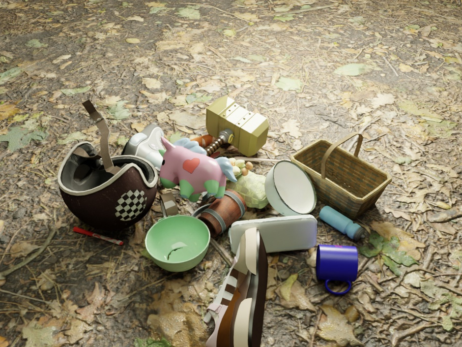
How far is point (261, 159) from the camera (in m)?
1.367
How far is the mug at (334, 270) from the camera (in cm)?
102.5
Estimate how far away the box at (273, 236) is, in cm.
109.8
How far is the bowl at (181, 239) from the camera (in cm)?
106.4
